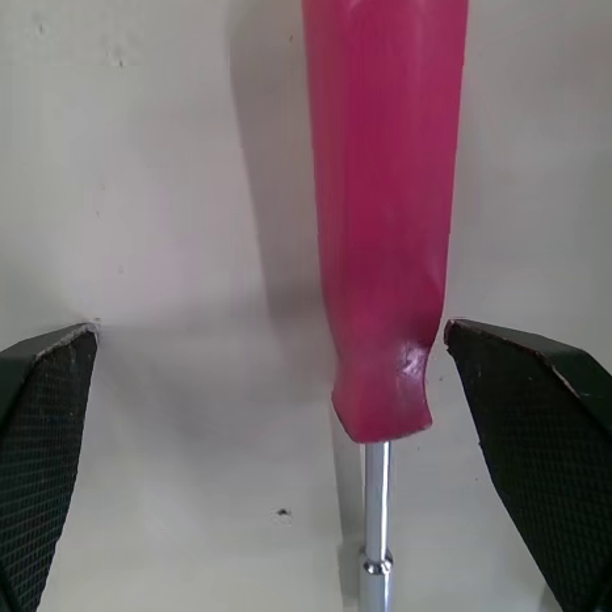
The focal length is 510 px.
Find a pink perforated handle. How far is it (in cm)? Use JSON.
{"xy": [384, 41], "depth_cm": 6.9}
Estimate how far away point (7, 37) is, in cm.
7.7
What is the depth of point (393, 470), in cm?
12.2
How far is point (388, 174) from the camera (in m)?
0.077
